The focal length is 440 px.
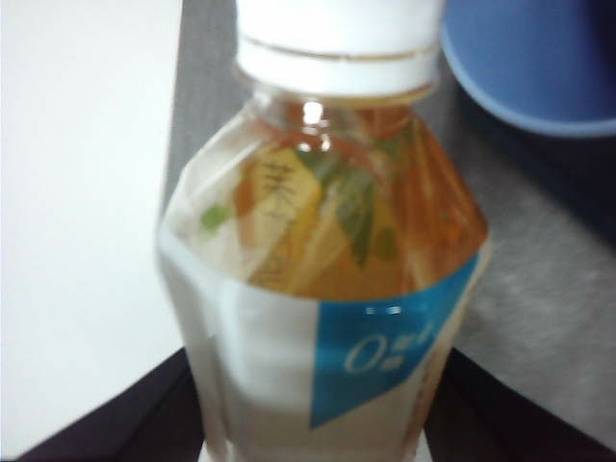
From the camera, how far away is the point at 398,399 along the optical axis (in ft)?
0.315

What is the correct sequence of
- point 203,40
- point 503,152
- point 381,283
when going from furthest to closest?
1. point 203,40
2. point 503,152
3. point 381,283

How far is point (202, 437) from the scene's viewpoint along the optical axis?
0.102 m

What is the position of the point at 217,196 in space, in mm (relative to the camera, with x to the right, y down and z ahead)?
(-59, -21, 262)

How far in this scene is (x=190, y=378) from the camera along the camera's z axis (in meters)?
0.095

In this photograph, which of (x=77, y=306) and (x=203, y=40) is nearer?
(x=203, y=40)

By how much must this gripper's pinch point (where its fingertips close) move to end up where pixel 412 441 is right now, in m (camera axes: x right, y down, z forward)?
(0.020, 0.017, -0.027)

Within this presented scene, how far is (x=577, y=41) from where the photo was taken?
19.6 cm

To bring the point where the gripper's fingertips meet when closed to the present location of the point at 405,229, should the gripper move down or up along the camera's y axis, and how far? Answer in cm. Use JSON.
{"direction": "up", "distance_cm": 3.1}

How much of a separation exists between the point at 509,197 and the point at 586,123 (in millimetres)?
148

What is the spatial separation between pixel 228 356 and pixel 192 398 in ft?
0.060

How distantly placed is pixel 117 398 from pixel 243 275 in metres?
0.110

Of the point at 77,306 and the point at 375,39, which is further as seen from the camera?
the point at 77,306

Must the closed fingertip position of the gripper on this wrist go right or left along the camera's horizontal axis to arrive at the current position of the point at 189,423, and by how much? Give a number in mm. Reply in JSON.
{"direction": "left", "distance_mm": 29}

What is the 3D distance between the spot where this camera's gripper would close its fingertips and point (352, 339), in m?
0.020

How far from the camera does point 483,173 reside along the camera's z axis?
25.3 centimetres

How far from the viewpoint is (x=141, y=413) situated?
79 mm

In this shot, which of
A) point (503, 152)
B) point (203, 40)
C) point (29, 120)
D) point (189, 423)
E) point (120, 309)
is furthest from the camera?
point (120, 309)

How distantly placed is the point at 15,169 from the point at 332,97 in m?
0.563

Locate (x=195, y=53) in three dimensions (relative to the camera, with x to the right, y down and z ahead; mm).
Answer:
(-155, -232, 571)

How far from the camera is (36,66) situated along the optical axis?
0.550 m

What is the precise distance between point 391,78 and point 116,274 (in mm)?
552

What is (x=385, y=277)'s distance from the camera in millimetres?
224

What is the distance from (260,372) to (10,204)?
73.2 cm

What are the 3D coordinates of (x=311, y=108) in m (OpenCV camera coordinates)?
(-0.002, -0.072, 0.254)

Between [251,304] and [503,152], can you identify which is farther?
[503,152]

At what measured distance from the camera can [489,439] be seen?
2.88 inches
